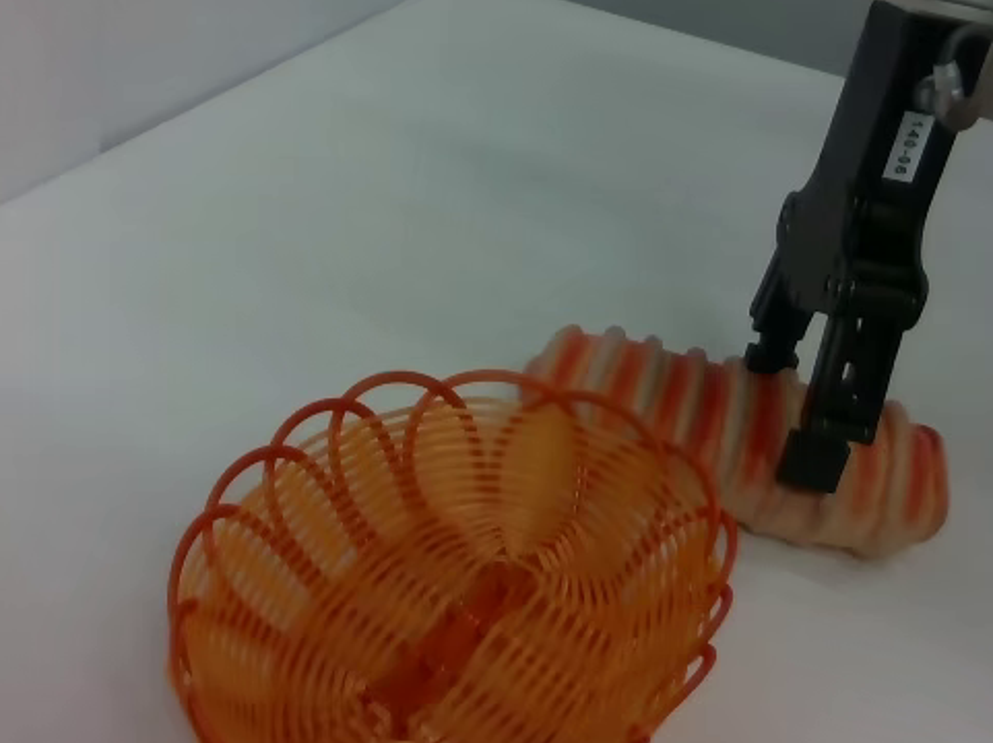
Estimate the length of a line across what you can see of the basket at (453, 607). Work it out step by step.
Physical size ≈ 14.1 cm
Edge pixels: (170, 603), (729, 603)
Size in pixels = 729 - 170 = 559 px
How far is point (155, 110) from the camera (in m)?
0.611
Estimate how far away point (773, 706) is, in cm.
35.7
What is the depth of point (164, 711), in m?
0.331
